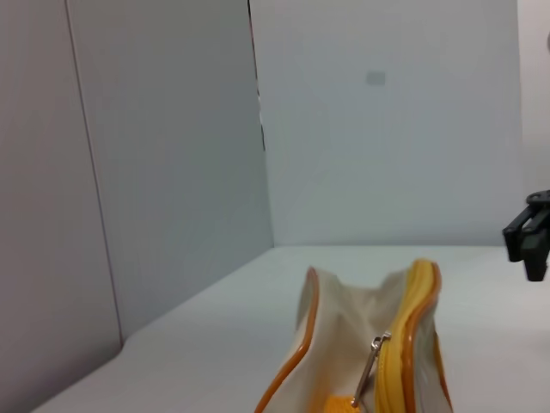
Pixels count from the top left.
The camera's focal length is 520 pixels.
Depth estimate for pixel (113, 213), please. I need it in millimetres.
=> About 579 mm
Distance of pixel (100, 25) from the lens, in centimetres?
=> About 57.5 cm
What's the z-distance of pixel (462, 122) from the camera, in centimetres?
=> About 79.4 cm
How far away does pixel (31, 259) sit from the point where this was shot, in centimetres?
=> About 48.0 cm
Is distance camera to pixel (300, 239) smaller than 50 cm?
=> No
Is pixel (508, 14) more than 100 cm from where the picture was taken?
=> No
